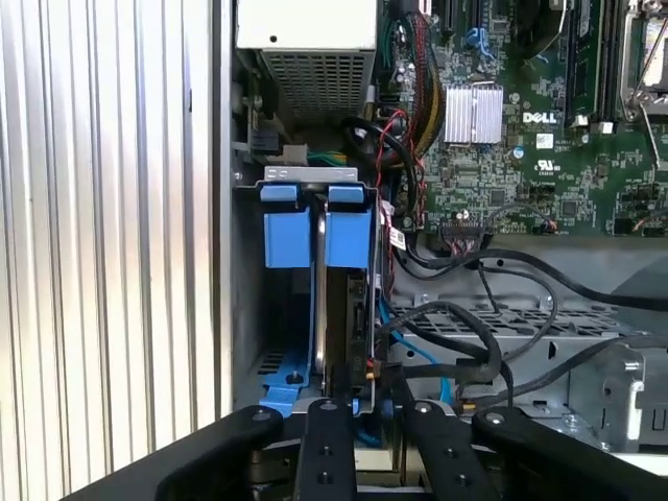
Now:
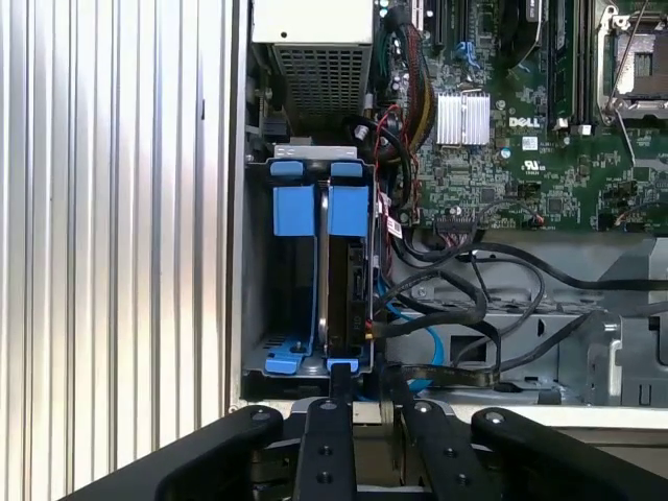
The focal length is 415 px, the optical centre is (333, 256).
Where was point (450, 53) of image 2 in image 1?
[460, 40]
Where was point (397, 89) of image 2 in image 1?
[401, 81]
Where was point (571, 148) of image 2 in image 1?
[589, 147]
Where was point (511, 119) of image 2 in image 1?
[526, 114]
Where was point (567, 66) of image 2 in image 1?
[590, 56]
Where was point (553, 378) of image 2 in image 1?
[563, 401]
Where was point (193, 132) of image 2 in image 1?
[180, 131]
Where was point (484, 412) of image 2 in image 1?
on the gripper
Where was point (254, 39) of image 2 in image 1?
[239, 44]
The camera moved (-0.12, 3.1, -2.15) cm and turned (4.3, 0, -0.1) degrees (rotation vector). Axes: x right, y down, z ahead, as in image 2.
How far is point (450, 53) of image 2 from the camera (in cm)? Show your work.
Same point in image 1: (460, 40)
Lens distortion: small
With the camera's turn undone = (460, 40) rotated by (-4.3, 0, 0.1) degrees = (456, 78)
Disparity in y = 78 − 53 = 25 px
Pixels from centre = 78 − 256 = -178 px
Depth = (focal length × move down − pixels from centre × move ahead) ÷ disparity = (415 × 3.1 − (-178) × (-2.15)) ÷ 25 = (1286.5 − 382.7) ÷ 25 = 903.8 ÷ 25 = 36.2 cm
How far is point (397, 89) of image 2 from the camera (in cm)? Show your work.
Same point in image 1: (401, 81)
Lens distortion: small
With the camera's turn undone = (401, 81) rotated by (-4.3, 0, 0.1) degrees = (399, 117)
Disparity in y = 117 − 89 = 28 px
Pixels from centre = 117 − 256 = -139 px
Depth = (focal length × move down − pixels from centre × move ahead) ÷ disparity = (415 × 3.1 − (-139) × (-2.15)) ÷ 28 = (1286.5 − 298.85) ÷ 28 = 987.65 ÷ 28 = 35.3 cm
